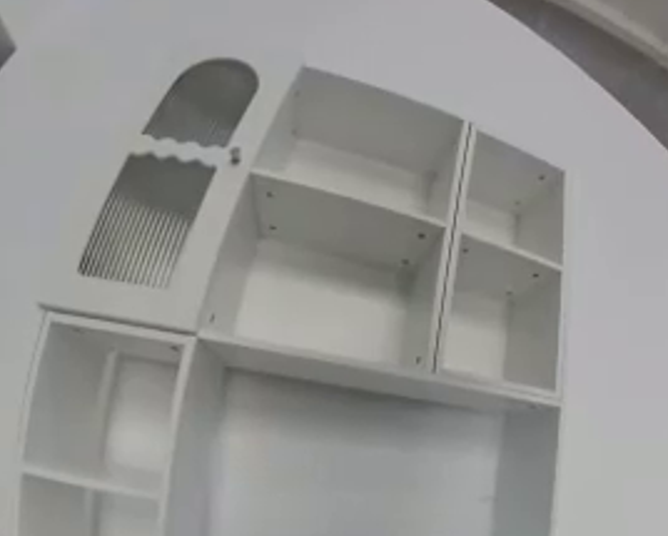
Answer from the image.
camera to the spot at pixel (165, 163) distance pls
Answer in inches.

About 29.9 in from the camera.

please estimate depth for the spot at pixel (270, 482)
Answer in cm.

Roughly 78.6 cm.

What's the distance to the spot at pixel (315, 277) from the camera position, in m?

0.956 m.

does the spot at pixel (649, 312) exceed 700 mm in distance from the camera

Yes

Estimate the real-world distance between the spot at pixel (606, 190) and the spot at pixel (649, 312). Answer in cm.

Close to 49.2 cm.

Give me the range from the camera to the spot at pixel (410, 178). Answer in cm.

Close to 109.8 cm.

